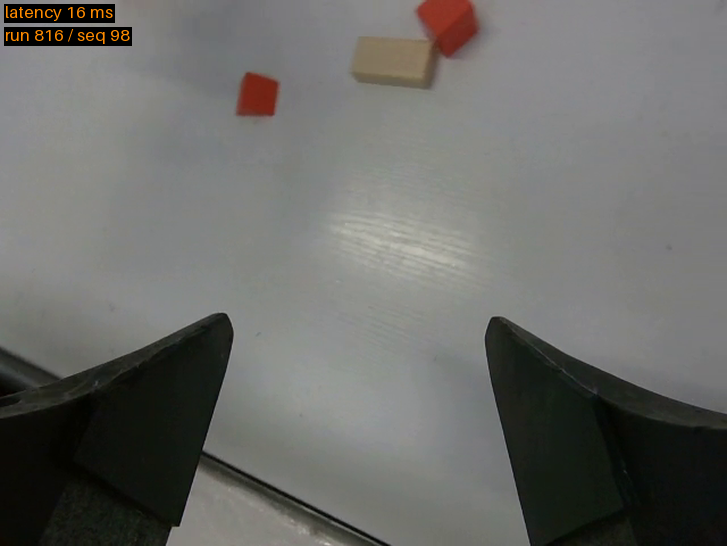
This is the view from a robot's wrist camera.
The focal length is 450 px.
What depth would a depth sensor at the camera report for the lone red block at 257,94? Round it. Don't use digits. Thirty-seven centimetres
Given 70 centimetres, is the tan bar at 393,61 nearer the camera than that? Yes
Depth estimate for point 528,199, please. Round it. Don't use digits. Thirty centimetres
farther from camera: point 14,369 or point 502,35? Point 14,369
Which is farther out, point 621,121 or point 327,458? Point 327,458
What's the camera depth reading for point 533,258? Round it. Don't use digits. Twenty-nine centimetres
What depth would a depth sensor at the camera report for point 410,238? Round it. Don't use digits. Thirty-two centimetres
